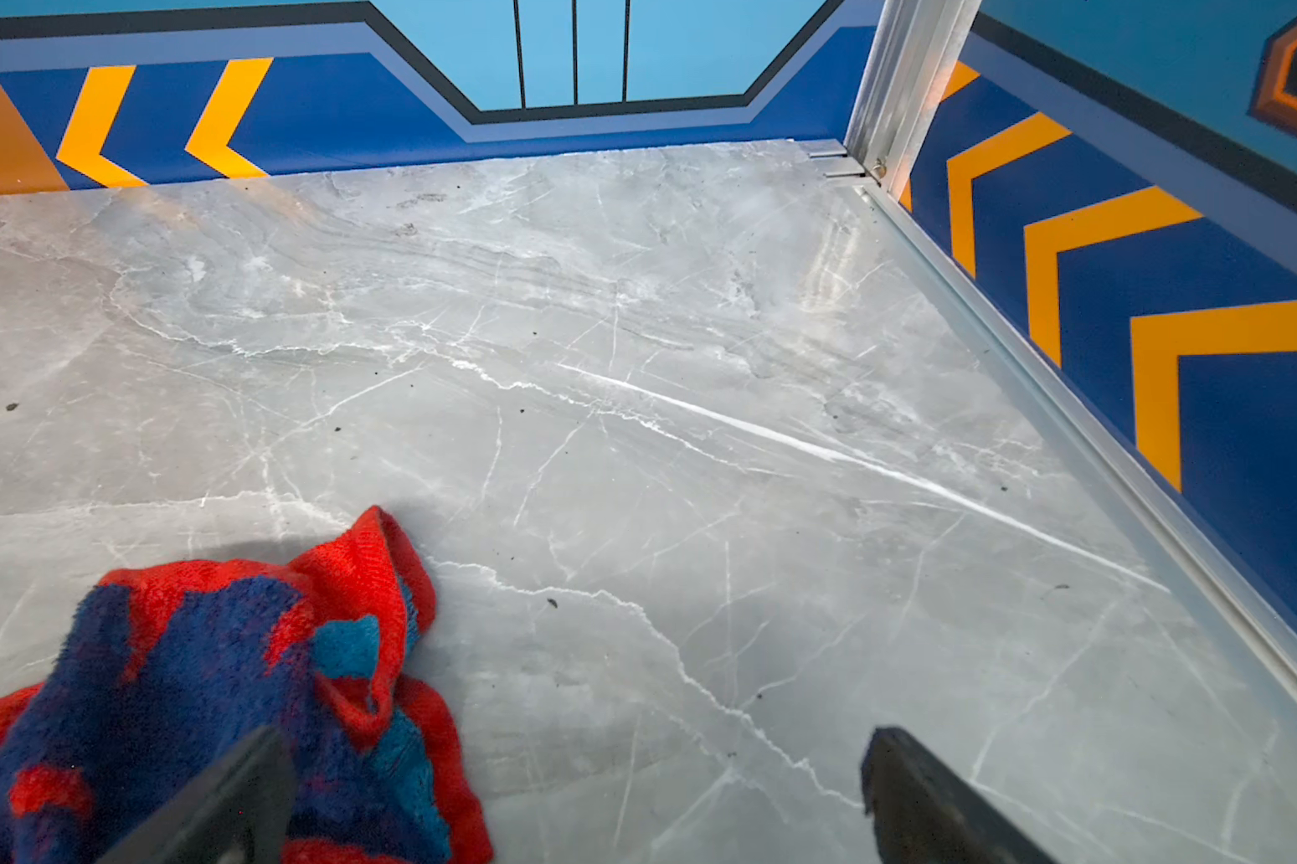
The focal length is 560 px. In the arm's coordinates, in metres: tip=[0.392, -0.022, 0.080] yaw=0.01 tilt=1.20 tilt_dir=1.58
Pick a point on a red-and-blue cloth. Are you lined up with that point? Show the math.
Red-and-blue cloth: at (207, 650)
Spot straight below the gripper: (593, 839)
Offset right in the picture ≈ -0.105 m
Offset up in the picture ≈ 0.036 m
Picture right, in the arm's axes = (cos(yaw), sin(yaw)) = (cos(0.01), sin(0.01)) = (1.000, 0.010)
Picture up, in the arm's axes = (-sin(yaw), cos(yaw)) = (-0.010, 1.000)
Move = offset right × picture right + offset up × picture up = -0.105 × (1.000, 0.010) + 0.036 × (-0.010, 1.000) = (-0.105, 0.035) m
Goal = tip + move = (0.392, -0.022) + (-0.105, 0.035) = (0.287, 0.013) m
Distance to move = √((-0.105)² + 0.035²) = 0.111 m
Lined up (within 0.02 m)? 0.111 ≥ 0.02, so no
